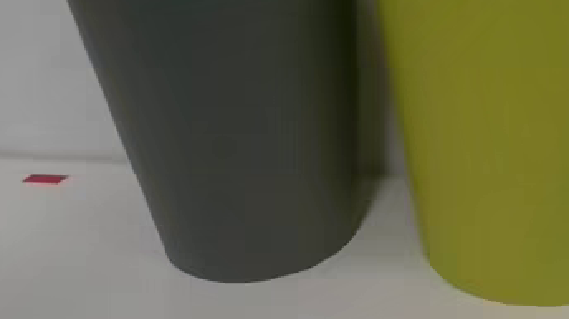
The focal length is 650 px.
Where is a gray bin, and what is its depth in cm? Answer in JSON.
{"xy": [232, 86], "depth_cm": 39.0}
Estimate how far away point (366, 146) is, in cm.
59.5
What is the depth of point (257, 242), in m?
0.451
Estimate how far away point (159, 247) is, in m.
0.522
